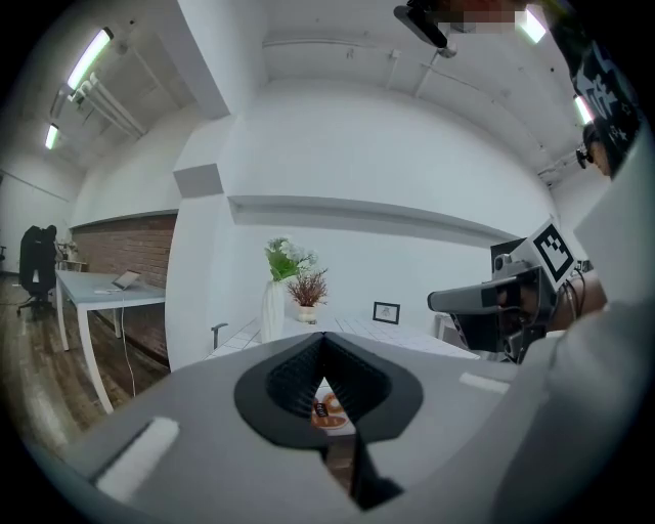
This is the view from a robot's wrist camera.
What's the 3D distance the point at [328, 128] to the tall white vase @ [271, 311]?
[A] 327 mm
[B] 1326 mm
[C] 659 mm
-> [B]
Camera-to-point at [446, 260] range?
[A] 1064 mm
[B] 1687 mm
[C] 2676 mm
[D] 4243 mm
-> [A]
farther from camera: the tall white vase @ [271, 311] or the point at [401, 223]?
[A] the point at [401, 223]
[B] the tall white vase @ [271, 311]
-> [A]
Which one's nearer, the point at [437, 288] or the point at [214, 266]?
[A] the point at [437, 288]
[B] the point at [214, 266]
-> [B]
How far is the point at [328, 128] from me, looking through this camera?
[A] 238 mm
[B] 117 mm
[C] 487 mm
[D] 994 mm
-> [D]
